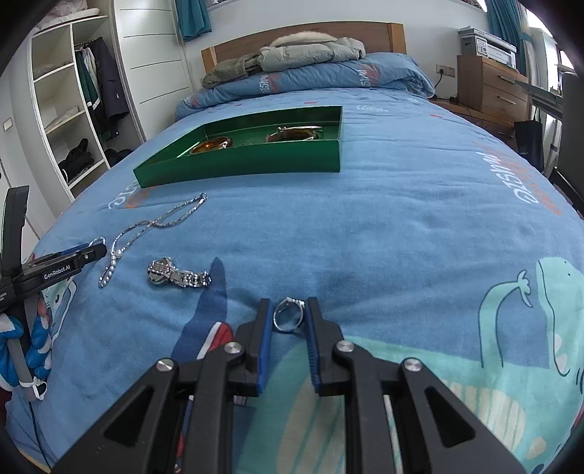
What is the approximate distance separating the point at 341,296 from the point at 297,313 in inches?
0.97

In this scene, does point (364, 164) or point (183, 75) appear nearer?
point (364, 164)

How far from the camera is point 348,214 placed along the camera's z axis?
0.161m

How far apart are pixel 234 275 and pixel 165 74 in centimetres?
197.1

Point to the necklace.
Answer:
[161,222]

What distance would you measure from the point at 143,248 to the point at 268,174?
0.484ft

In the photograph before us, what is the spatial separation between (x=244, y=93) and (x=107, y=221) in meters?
1.171

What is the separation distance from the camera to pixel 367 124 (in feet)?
1.144

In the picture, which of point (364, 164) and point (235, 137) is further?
point (235, 137)

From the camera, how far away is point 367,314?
10.6 centimetres

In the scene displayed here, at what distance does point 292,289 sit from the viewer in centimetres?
12.4

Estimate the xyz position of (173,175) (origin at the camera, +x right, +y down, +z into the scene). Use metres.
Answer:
(-0.156, -0.094, 0.263)

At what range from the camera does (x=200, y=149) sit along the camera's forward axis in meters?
0.329

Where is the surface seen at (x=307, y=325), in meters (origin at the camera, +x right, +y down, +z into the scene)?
(0.008, 0.037, 0.098)

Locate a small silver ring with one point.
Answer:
[287,329]

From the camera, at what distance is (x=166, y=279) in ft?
0.466

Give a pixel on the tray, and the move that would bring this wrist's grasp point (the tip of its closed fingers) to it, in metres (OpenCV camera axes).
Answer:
[241,164], offset (-0.054, -0.126, 0.103)

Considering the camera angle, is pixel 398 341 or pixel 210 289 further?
pixel 210 289

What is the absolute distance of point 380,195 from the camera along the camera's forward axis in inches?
6.87

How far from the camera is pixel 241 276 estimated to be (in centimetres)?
13.6
